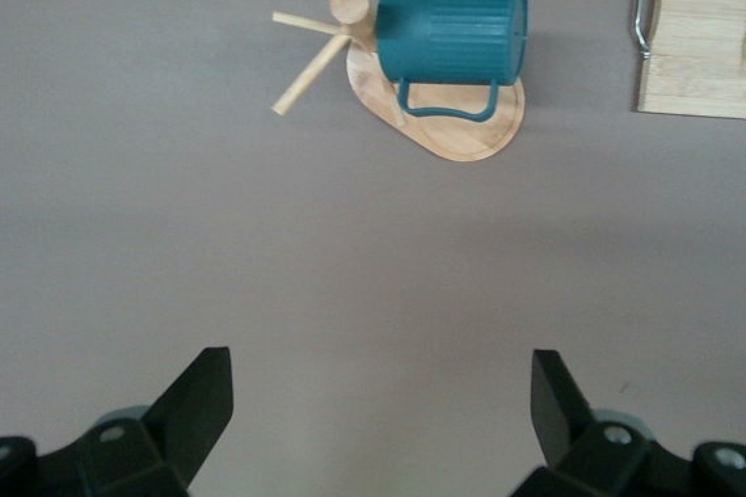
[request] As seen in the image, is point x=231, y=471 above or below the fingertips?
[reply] Below.
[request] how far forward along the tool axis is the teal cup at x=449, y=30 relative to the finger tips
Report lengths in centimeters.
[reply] Approx. 20.6 centimeters.
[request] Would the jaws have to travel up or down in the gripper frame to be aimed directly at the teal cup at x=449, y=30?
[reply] Up.
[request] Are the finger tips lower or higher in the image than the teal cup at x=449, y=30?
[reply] Lower.
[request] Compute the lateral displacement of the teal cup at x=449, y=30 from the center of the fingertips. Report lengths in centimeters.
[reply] Right by 3.5 centimeters.
